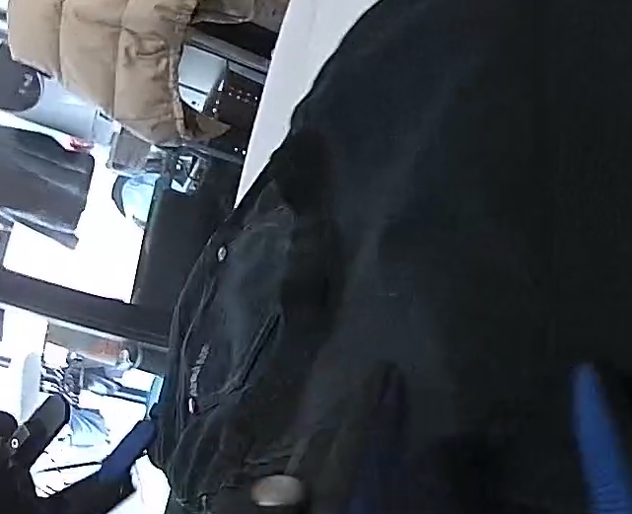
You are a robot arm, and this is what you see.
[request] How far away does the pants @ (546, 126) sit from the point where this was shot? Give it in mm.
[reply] Somewhere near 155 millimetres.
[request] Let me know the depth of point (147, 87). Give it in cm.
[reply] 127.8 centimetres from the camera.
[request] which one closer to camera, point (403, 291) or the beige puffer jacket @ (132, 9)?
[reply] The closer one is point (403, 291).
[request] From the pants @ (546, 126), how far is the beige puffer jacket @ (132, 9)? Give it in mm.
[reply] Just about 1261 millimetres.
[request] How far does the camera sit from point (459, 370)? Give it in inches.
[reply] The camera is 6.3 inches from point (459, 370).
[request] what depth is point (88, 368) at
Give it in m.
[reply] I'd estimate 2.267 metres.
